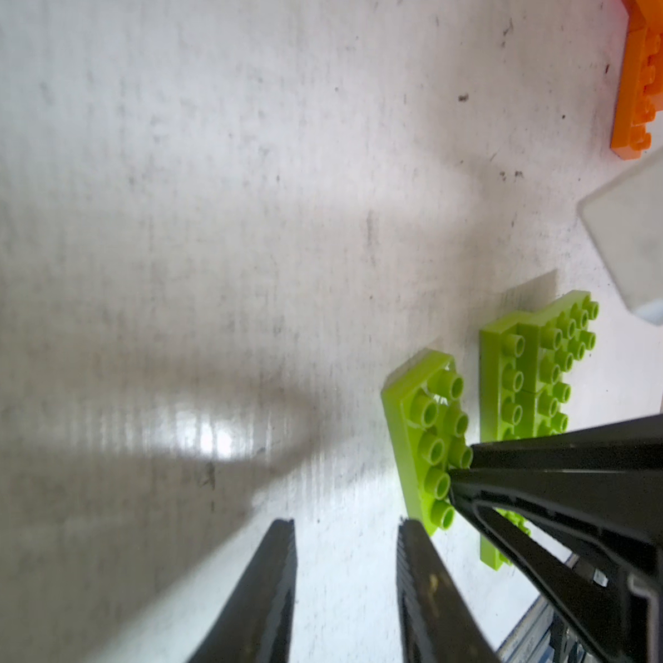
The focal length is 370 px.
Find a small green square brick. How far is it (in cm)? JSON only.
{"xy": [421, 400], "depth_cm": 12.8}
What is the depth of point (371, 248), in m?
0.12
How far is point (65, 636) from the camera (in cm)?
7.6
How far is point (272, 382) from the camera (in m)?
0.10
